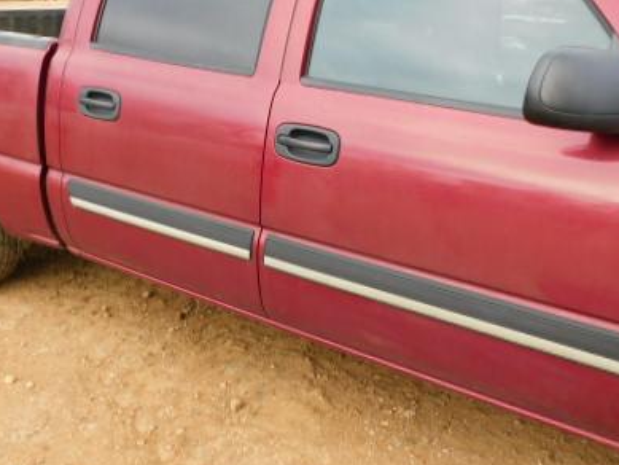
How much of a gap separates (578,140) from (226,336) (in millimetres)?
1847

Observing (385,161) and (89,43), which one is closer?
(385,161)

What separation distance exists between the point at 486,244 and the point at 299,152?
2.04 ft

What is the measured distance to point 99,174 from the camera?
101 inches

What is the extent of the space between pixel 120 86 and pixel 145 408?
1216 millimetres

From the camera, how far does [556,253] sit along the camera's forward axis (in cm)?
179

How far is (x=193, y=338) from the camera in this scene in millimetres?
3056

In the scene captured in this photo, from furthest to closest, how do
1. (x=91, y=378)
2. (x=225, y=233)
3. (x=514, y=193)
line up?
(x=91, y=378) > (x=225, y=233) > (x=514, y=193)

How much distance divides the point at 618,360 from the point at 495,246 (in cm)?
41

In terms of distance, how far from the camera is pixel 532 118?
1682mm

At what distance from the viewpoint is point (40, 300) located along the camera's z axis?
3.31 m

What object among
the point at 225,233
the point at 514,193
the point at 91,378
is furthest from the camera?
the point at 91,378

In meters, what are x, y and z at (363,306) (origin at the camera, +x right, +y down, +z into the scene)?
(0.17, 0.23, 2.15)

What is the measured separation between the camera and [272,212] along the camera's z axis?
2.19 m

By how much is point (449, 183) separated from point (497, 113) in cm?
23

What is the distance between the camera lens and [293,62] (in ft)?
7.00

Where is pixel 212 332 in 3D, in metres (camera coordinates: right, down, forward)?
(-0.45, 0.45, 3.11)

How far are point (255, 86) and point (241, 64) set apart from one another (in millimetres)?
114

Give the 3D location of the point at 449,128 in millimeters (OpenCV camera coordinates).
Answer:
(392, -294, 1897)

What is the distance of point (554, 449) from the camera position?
8.35ft

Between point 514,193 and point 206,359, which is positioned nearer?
point 514,193

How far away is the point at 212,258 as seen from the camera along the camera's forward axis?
2.39m

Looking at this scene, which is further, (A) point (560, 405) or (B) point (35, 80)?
(B) point (35, 80)
